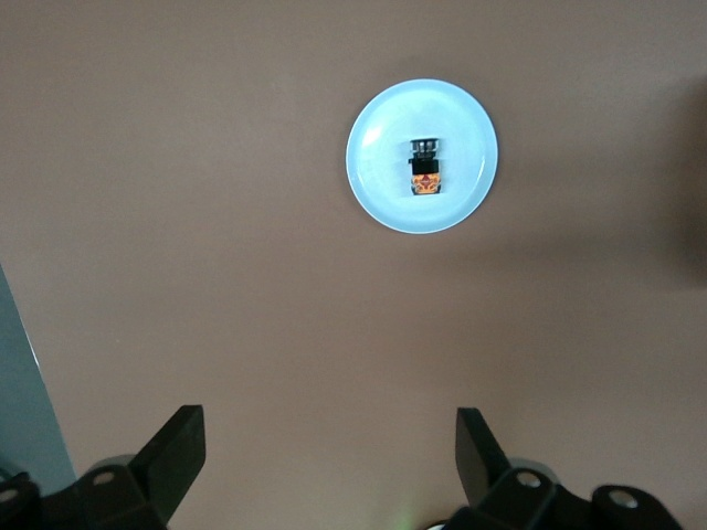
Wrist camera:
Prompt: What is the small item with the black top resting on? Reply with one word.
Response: Plate

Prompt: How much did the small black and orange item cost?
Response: The photo doesn't show what it cost.

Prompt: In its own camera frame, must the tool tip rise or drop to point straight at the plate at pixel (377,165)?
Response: up

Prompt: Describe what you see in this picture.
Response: A round, light blue dish sits on a plain brownish surface, with a small black and orange object in its middle. Two black gripper fingers reach in from the bottom edge, and a grey-blue area shows at the lower left. There is a dark shadowy patch at the right edge.

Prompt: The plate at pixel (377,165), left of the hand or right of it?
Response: right

